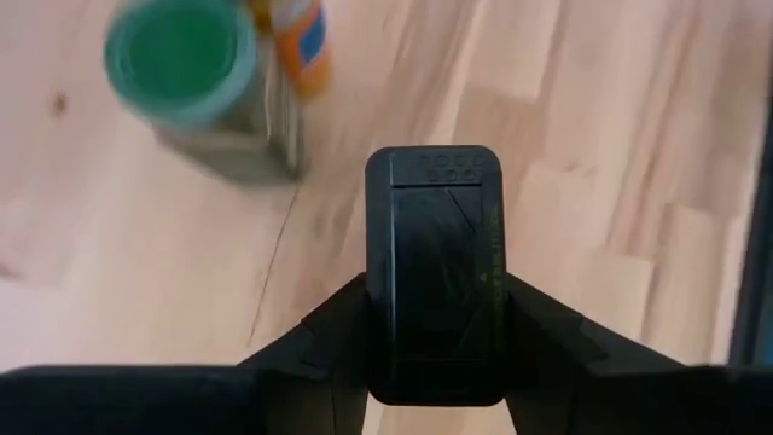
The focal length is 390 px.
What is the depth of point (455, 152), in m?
0.090
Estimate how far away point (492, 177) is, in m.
0.089
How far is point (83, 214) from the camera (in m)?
0.211
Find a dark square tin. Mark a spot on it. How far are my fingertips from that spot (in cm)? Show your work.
Where the fingertips would meet: pixel (426, 290), depth ≈ 11.0 cm
Dark square tin: pixel (436, 253), depth ≈ 8.5 cm
Forward = object depth - fingertip depth = 8.5 - 11.0 = -2.5 cm
Right of the fingertips ≈ 0.0 cm
Down from the fingertips ≈ -1.2 cm
Total distance = √(forward² + right² + down²) = √((-2.5)² + 0.0² + (-1.2)²) = 2.8 cm
